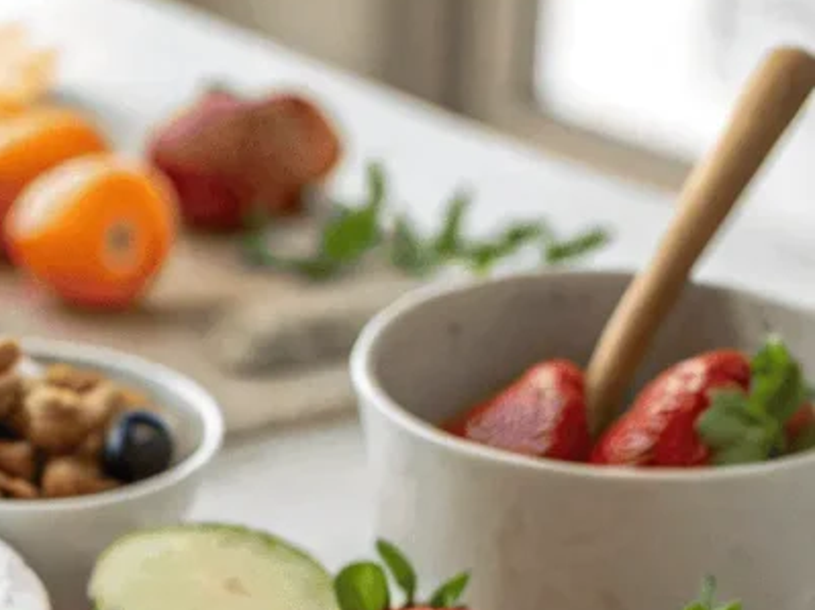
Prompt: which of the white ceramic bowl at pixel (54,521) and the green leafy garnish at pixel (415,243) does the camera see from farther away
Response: The green leafy garnish

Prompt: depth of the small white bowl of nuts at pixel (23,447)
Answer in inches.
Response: Approximately 27.7 in

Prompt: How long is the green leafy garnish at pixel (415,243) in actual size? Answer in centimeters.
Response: Approximately 9.0 cm

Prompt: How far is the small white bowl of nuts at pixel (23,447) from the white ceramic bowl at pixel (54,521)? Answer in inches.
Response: Approximately 0.9 in

